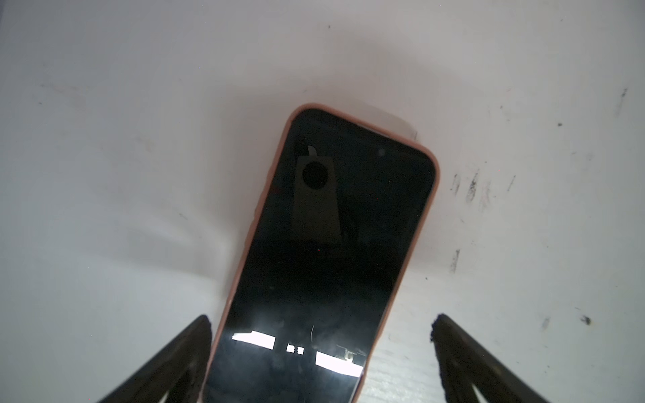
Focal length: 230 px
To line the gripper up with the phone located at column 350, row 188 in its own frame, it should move 1.5 centimetres right and 4.4 centimetres up.
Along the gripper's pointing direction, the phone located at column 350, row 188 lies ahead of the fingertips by 3.3 centimetres.
